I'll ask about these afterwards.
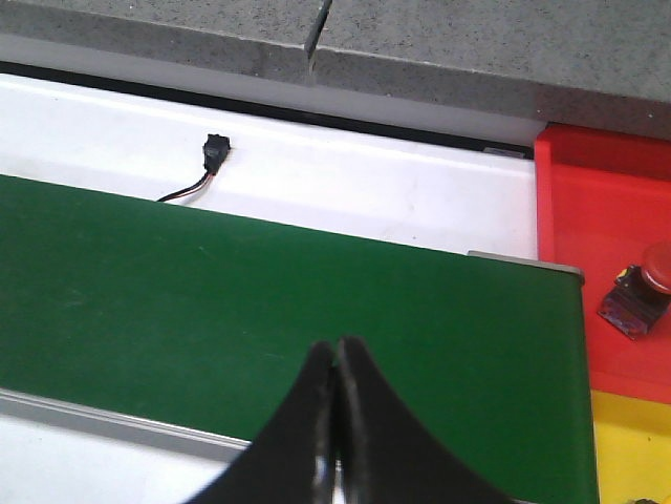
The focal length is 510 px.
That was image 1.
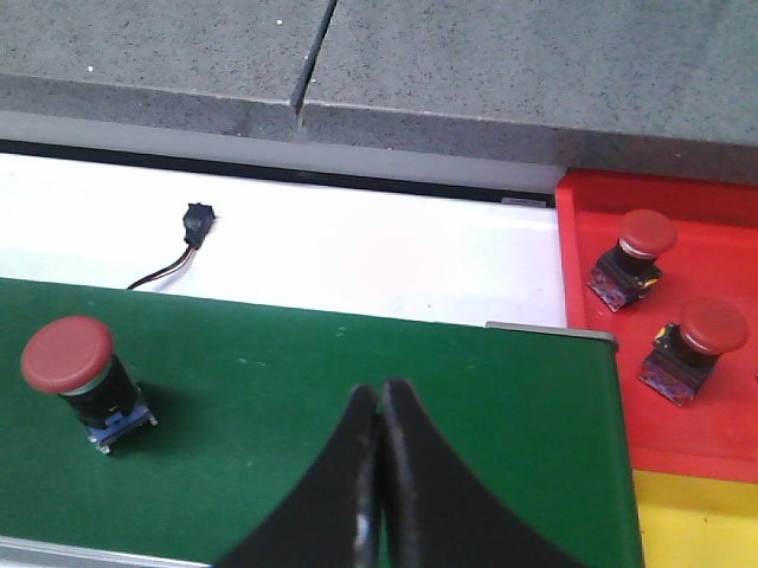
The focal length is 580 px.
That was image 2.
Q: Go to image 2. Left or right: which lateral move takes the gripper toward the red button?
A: Left
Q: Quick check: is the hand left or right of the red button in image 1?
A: Left
